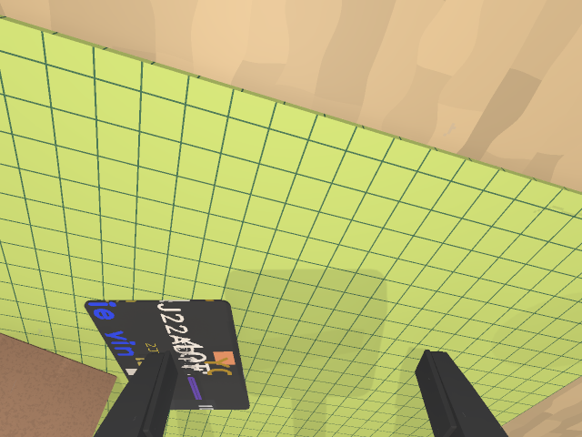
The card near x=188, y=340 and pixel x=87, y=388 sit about 0.051 m from each other.
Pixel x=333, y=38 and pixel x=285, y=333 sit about 0.107 m from each other.
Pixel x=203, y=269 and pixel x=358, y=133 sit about 0.067 m from each other.
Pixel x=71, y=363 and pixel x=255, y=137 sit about 0.135 m from each other.
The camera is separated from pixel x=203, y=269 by 0.117 m.
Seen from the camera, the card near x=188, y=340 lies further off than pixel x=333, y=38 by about 0.065 m.
